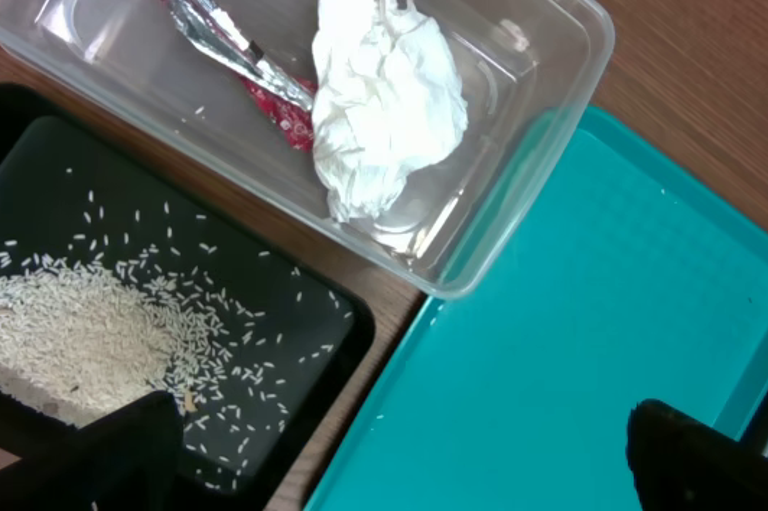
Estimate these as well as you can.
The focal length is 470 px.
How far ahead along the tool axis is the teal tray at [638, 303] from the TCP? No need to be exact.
0.26 m

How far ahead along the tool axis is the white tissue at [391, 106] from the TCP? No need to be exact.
0.23 m

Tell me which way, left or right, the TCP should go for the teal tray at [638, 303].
Right

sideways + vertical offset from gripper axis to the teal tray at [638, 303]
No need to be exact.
0.19 m right, 0.14 m down

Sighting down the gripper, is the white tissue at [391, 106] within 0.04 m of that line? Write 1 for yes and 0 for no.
1

